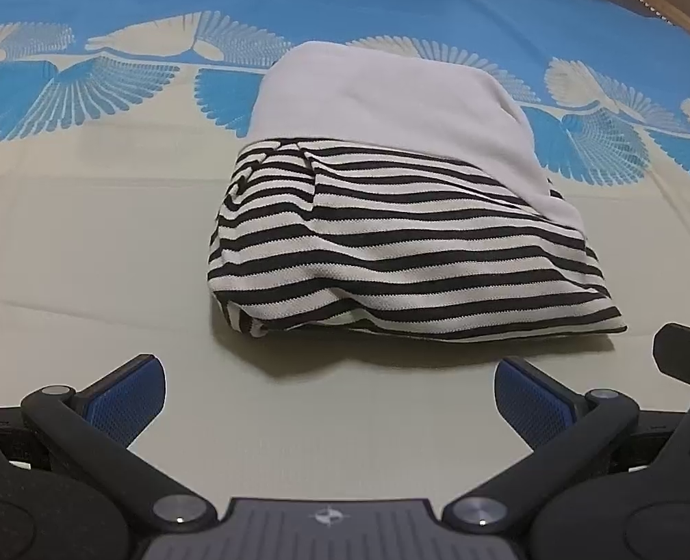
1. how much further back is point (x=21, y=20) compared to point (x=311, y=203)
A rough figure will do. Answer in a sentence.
The additional distance from the camera to point (x=21, y=20), beyond point (x=311, y=203), is 295 millimetres.
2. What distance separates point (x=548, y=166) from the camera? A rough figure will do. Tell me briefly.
The depth of point (x=548, y=166) is 490 millimetres.
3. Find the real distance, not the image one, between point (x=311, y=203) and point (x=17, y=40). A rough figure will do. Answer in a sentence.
In the real scene, point (x=311, y=203) and point (x=17, y=40) are separated by 574 millimetres, point to point.
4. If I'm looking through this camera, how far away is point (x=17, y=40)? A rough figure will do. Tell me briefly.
Point (x=17, y=40) lies at roughly 535 millimetres from the camera.
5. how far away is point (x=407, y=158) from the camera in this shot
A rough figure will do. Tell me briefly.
Point (x=407, y=158) appears at a camera distance of 332 millimetres.
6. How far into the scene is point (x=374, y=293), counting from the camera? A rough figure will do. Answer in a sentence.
Seen from the camera, point (x=374, y=293) lies at a depth of 271 millimetres.
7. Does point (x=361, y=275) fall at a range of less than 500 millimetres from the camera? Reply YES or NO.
YES
